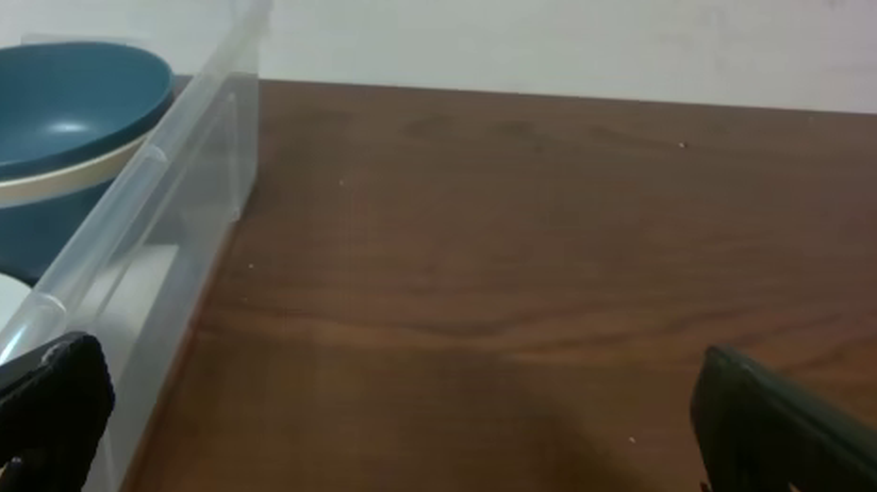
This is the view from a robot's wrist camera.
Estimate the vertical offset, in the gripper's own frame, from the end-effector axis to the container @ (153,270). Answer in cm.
In the gripper's frame, the vertical correction needed to align with the container @ (153,270) is 6.9 cm down.
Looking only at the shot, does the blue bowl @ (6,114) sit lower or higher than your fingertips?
In the shot, the blue bowl @ (6,114) appears higher than the fingertips.
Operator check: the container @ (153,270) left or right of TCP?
left
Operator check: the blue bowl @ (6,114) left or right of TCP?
left
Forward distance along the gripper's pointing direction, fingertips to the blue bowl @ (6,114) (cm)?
Around 29.8 cm to go.
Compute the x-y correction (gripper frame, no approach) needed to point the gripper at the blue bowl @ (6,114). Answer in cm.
It's 25.2 cm to the left and 6.1 cm down in the gripper's frame.
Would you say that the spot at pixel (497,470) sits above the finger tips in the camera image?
No.
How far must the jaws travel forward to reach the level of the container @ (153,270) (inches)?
Roughly 5.3 in ahead of the tips.
